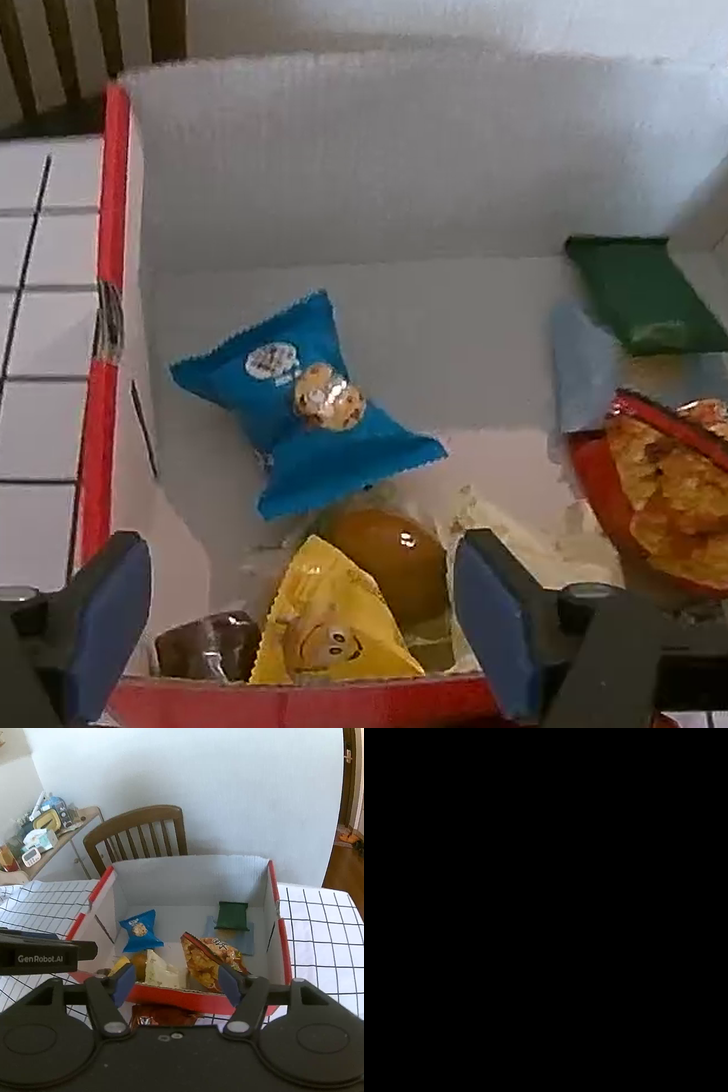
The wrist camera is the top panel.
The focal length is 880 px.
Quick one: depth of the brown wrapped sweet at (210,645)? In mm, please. Its depth is about 270 millimetres.
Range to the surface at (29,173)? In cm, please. About 41.4 centimetres.
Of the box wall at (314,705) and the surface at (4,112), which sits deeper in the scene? The surface at (4,112), it's more distant.
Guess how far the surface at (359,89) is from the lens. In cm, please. The camera is 31.8 centimetres from the surface at (359,89).
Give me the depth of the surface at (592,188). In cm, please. Approximately 37.5 centimetres.
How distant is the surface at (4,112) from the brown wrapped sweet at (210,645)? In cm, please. About 82.0 centimetres apart.
